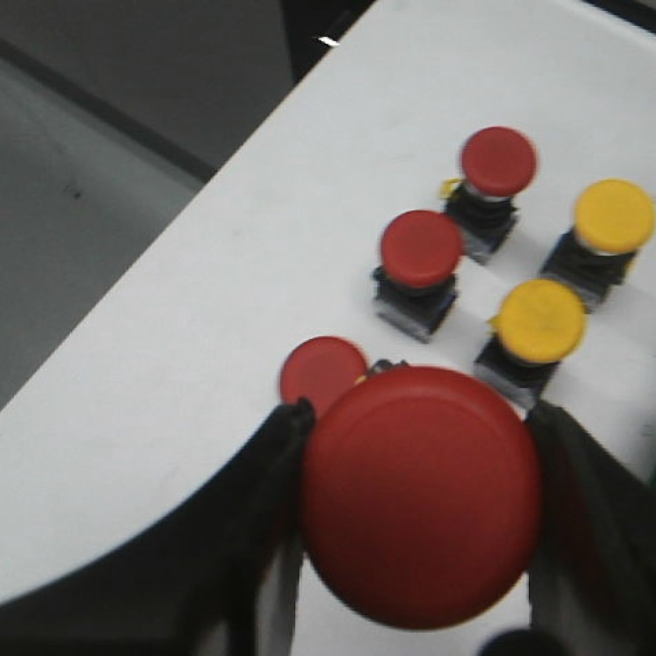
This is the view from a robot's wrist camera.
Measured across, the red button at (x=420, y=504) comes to 1.5 in.
